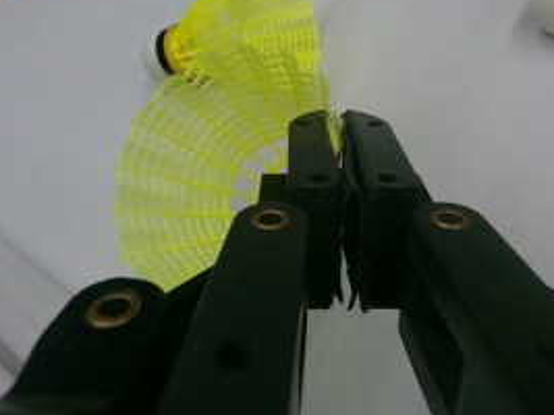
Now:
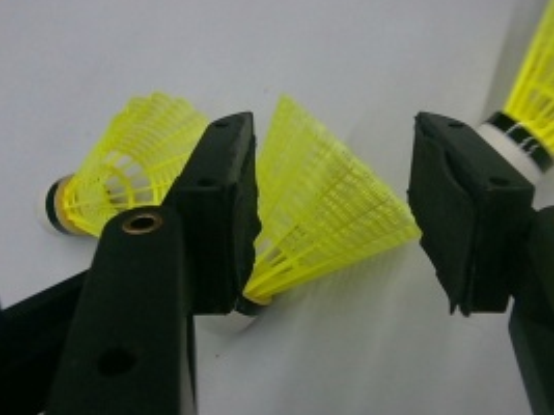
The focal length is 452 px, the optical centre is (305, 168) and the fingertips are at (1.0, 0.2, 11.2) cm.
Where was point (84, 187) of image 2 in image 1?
[187, 37]
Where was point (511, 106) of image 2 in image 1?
out of view
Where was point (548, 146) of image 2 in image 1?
out of view
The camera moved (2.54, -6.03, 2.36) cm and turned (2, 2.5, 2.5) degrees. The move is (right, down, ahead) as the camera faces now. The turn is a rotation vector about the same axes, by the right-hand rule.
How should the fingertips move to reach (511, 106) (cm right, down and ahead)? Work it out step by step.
Match in image 1: out of view, so can't triangulate
Depth by eye: about 15.1 cm
Right of the camera = (x - centre x) * depth / focal length = (511 - 305) * 15.1 / 452 = 6.9 cm
Down from the camera = (y - centre y) * depth / focal length = (106 - 168) * 15.1 / 452 = -2.1 cm
Offset = (right, down, depth) - fingertips = (6.9, -2.1, 15.1) - (1.0, 0.2, 11.2) = (5.9, -2.3, 3.9) cm
Between the fingers? no
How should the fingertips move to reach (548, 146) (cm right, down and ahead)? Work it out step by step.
Match in image 1: out of view, so can't triangulate
Depth by eye: about 14.5 cm
Right of the camera = (x - centre x) * depth / focal length = (548 - 305) * 14.5 / 452 = 7.8 cm
Down from the camera = (y - centre y) * depth / focal length = (146 - 168) * 14.5 / 452 = -0.7 cm
Offset = (right, down, depth) - fingertips = (7.8, -0.7, 14.5) - (1.0, 0.2, 11.2) = (6.8, -0.9, 3.3) cm
Between the fingers? no
